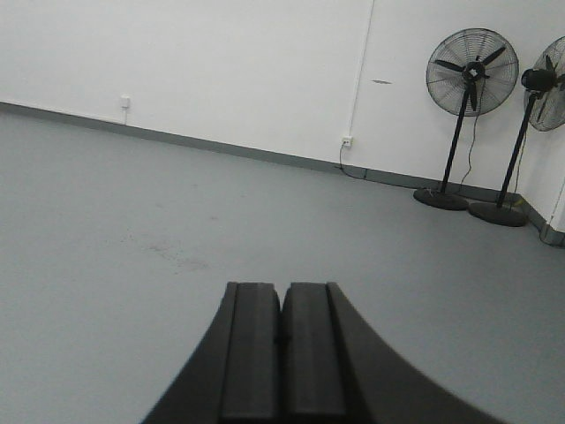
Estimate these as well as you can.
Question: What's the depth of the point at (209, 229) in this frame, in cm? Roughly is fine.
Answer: 237 cm.

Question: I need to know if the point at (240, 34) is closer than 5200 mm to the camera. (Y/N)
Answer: Y.

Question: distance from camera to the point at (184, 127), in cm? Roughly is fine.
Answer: 394 cm.

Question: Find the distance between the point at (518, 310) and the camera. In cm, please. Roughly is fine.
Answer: 193 cm.

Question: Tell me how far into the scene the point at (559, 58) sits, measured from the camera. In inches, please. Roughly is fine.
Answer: 113 in.

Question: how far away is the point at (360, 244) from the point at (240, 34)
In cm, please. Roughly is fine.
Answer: 210 cm.

